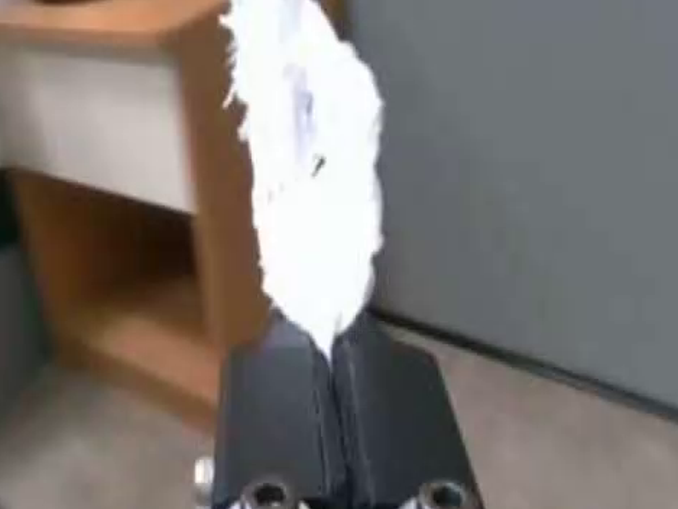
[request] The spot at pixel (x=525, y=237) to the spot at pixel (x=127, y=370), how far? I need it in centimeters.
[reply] 57.6 centimeters
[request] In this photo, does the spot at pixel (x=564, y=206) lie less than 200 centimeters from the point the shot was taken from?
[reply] yes
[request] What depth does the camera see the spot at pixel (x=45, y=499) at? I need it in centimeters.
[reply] 87.5 centimeters
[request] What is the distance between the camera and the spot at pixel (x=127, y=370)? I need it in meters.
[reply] 1.016 meters
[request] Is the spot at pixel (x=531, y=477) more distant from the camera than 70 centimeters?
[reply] yes
